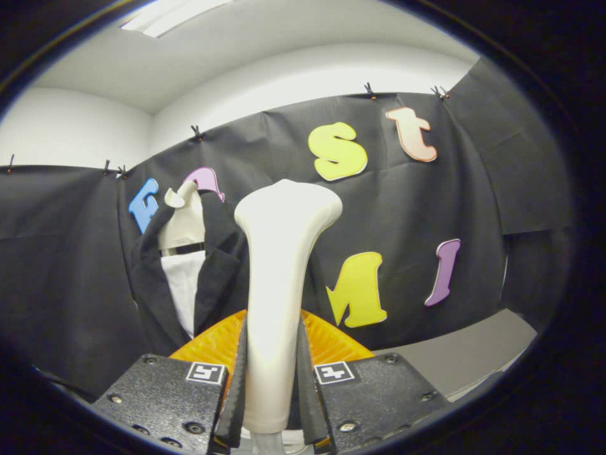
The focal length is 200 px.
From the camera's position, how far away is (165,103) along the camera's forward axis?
1167 millimetres

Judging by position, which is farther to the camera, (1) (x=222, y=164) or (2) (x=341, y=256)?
(1) (x=222, y=164)

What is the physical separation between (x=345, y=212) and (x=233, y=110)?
93.3 cm

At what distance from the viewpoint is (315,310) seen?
11.23 inches

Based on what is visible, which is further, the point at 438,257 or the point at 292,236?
the point at 438,257

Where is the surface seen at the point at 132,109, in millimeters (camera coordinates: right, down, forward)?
(-1446, -1242, 974)

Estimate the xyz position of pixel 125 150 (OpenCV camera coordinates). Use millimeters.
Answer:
(-1253, -663, 931)

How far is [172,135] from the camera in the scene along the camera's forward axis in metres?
1.064

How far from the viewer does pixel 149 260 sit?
0.291m

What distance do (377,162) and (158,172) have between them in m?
0.984

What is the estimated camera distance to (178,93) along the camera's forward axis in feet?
3.632

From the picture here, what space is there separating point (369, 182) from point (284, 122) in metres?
0.425

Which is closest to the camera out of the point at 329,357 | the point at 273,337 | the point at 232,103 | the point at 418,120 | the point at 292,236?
the point at 329,357

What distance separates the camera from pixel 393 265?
0.635 meters

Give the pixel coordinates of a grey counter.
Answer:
[465, 354]

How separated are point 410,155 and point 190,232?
732 millimetres

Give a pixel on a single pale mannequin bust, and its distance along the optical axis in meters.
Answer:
[183,221], 0.319 meters

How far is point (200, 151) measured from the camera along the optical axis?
0.782 meters

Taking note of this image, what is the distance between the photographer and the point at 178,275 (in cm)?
29.1
